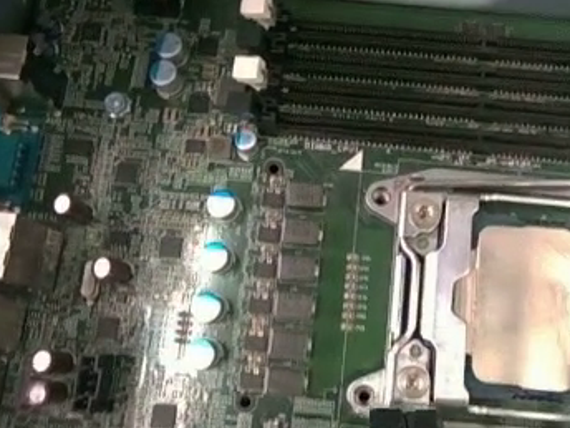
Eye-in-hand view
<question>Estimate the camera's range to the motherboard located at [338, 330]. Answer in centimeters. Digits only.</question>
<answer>18.4</answer>
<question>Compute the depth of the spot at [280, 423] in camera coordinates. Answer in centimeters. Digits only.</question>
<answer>18.1</answer>
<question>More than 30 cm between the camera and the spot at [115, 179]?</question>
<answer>nope</answer>
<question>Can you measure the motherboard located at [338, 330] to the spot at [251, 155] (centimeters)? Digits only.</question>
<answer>5.7</answer>
